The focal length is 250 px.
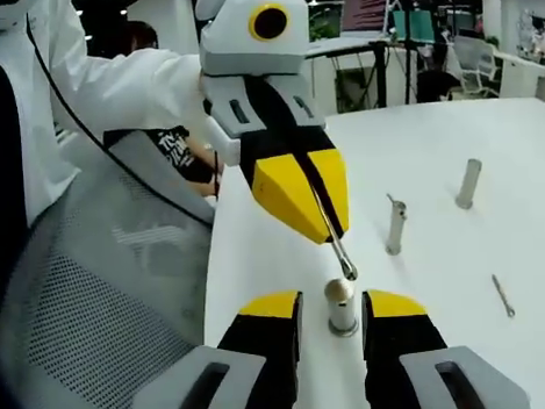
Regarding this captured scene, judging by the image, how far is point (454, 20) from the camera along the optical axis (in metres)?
2.817

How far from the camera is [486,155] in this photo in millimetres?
311

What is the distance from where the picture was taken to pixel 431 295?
0.181 m

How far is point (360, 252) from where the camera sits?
9.63 inches

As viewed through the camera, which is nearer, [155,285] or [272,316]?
[272,316]

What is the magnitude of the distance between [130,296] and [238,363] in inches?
8.14

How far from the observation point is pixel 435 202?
0.268m

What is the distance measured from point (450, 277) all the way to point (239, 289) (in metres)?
0.212

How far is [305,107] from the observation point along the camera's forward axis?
0.515 feet

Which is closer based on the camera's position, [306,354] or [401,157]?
[306,354]

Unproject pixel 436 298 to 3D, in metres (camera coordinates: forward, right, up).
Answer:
(0.177, 0.143, -0.090)

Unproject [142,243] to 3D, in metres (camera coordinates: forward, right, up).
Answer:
(0.254, -0.151, -0.046)

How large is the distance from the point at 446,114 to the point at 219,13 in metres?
0.583

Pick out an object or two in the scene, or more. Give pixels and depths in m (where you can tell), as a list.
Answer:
- upright metal pin (339, 306): 0.149 m
- mesh chair (108, 284)

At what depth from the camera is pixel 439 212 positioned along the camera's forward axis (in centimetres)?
25.4

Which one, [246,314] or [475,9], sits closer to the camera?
[246,314]

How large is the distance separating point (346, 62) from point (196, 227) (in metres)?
1.910

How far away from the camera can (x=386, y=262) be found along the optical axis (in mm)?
226
